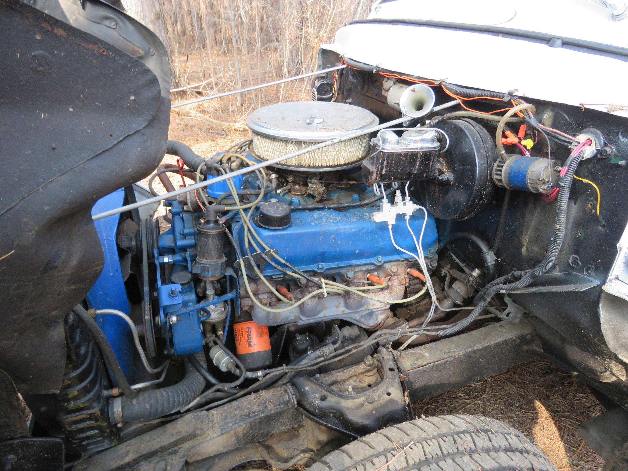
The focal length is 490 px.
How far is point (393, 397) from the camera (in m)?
1.245
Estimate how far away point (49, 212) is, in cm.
72.5
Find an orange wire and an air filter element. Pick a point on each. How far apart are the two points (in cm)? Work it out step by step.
Orange wire: pixel (445, 89), depth ≈ 129.3 cm
Air filter element: pixel (309, 132), depth ≈ 131.6 cm
Gap in the image plane ≈ 37.5 cm
Depth gap = 131.6 - 129.3 = 2.3 cm
Straight-line distance = √(gap in the image plane² + depth gap²) = √(37.5² + 2.3²) = 37.6 cm
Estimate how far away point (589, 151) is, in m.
1.032
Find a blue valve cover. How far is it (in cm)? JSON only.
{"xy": [342, 239], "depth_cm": 132.7}
